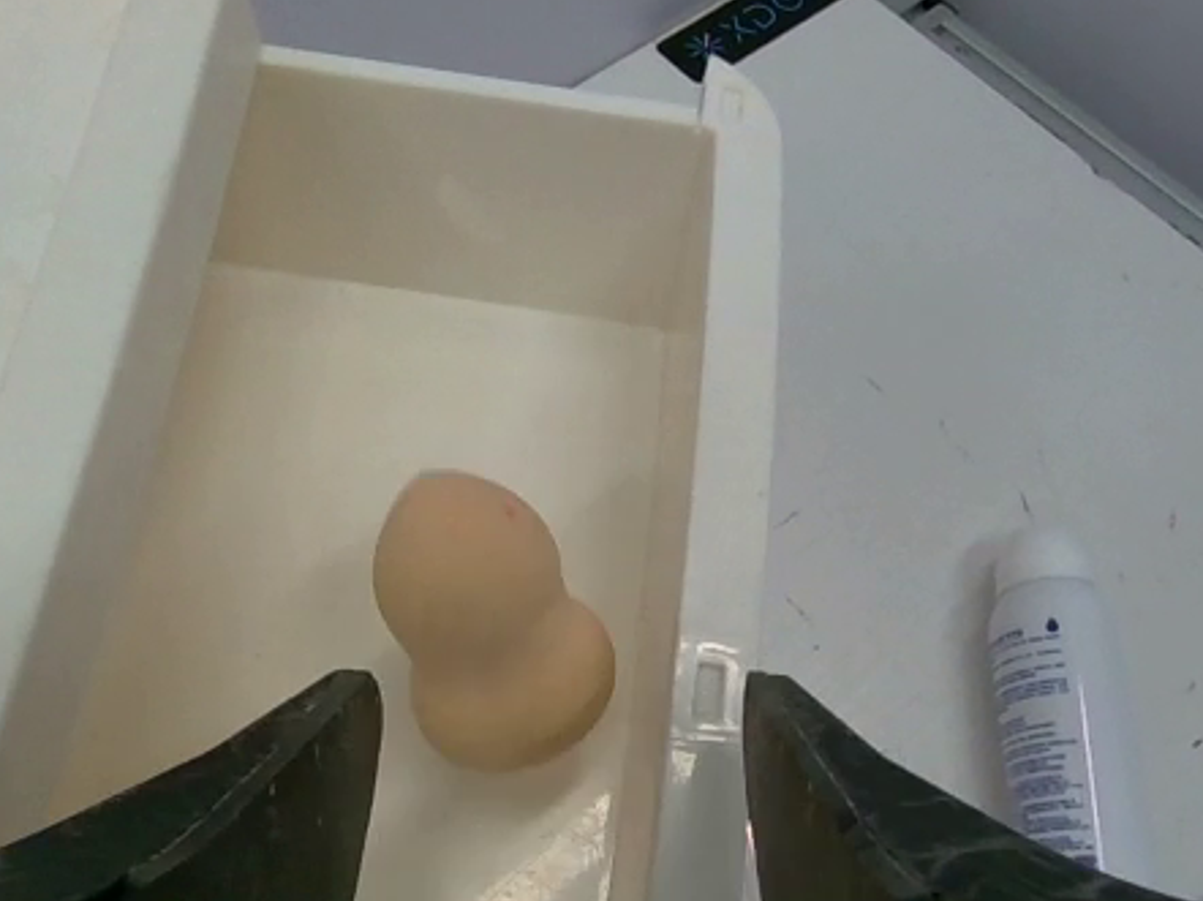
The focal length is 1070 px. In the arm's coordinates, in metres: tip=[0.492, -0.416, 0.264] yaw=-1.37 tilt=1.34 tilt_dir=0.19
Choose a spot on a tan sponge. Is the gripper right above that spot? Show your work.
Tan sponge: at (474, 608)
Going straight down, the gripper lands at: (554, 797)
Gap right in the image ≈ -0.014 m
Gap up in the image ≈ 0.022 m
Image right, in the arm's axes = (cos(yaw), sin(yaw)) = (cos(-1.37), sin(-1.37)) = (0.199, -0.980)
Image up, in the arm's axes = (-sin(yaw), cos(yaw)) = (0.980, 0.199)
Move = gap right × image right + gap up × image up = -0.014 × (0.199, -0.980) + 0.022 × (0.980, 0.199) = (0.019, 0.018) m
Goal = tip + move = (0.492, -0.416) + (0.019, 0.018) = (0.511, -0.398) m
Distance to move = √(0.019² + 0.018²) = 0.026 m
Lined up (within 0.02 m)? 0.026 ≥ 0.02, so no
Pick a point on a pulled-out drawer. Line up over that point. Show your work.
Pulled-out drawer: at (741, 404)
Going straight down, the gripper lands at: (554, 797)
Gap right in the image ≈ 0.031 m
Gap up in the image ≈ 0.057 m
Image right, in the arm's axes = (cos(yaw), sin(yaw)) = (cos(-1.37), sin(-1.37)) = (0.199, -0.980)
Image up, in the arm's axes = (-sin(yaw), cos(yaw)) = (0.980, 0.199)
Move = gap right × image right + gap up × image up = 0.031 × (0.199, -0.980) + 0.057 × (0.980, 0.199) = (0.062, -0.019) m
Goal = tip + move = (0.492, -0.416) + (0.062, -0.019) = (0.554, -0.435) m
Distance to move = √(0.062² + (-0.019)²) = 0.065 m
Lined up before the move (within 0.02 m)? 0.065 ≥ 0.02, so no
